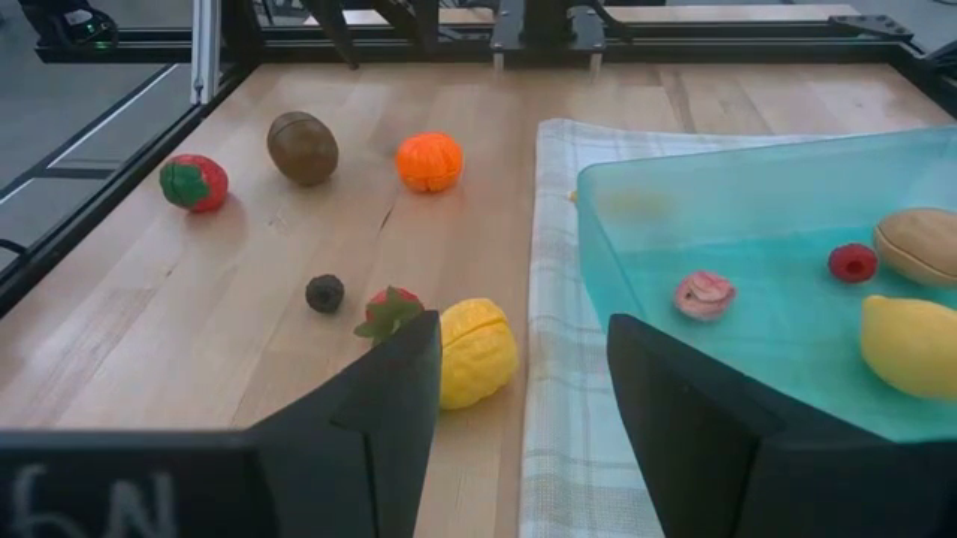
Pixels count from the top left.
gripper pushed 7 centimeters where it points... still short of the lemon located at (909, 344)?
yes
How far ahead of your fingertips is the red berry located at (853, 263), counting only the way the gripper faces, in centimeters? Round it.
Looks like 17 centimeters.
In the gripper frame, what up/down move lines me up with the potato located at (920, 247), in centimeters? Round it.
It's 3 centimeters down.
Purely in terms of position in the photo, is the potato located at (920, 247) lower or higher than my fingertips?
In the photo, the potato located at (920, 247) appears higher than the fingertips.
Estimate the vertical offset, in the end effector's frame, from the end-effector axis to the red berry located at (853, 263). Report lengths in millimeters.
Move 46 millimeters down.
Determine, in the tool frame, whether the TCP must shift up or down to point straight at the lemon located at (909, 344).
It's down.
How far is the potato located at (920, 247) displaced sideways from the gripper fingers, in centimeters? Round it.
Roughly 24 centimeters to the right.
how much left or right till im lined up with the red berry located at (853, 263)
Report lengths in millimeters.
It's 215 millimeters to the right.
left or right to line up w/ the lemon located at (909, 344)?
Going by the photo, right.
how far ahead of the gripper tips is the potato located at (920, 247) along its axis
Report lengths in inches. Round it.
It's 6 inches.
